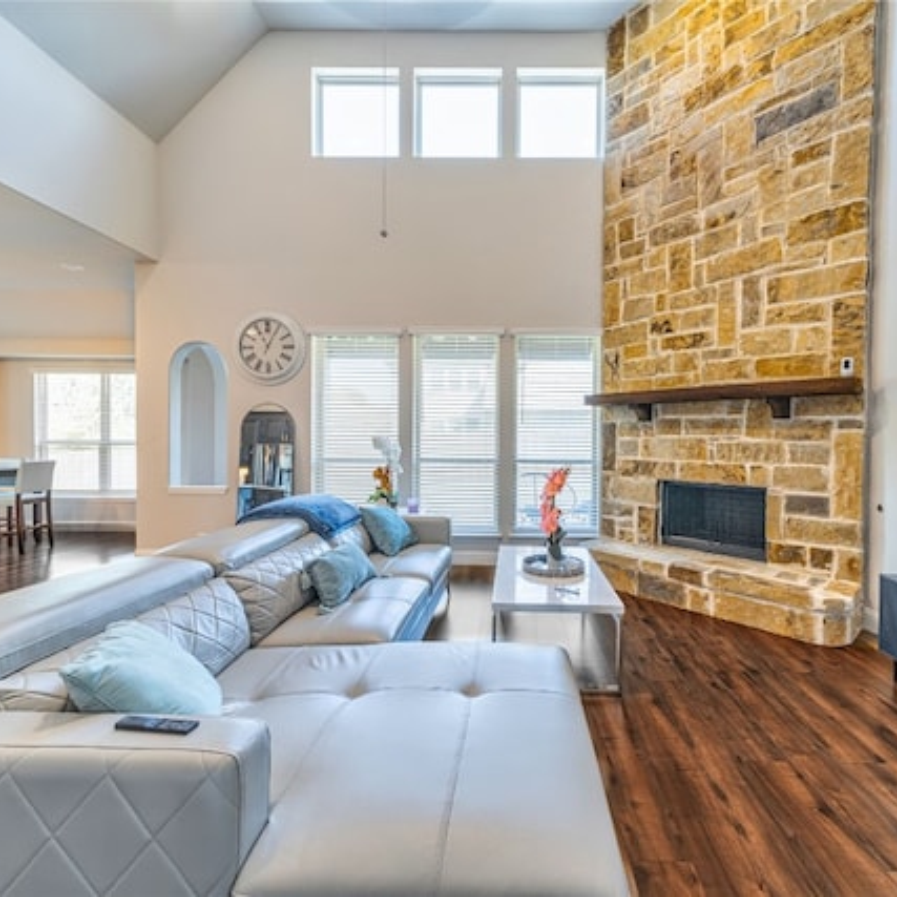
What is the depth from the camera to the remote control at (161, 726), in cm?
109.6
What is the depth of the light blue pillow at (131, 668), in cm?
132.3
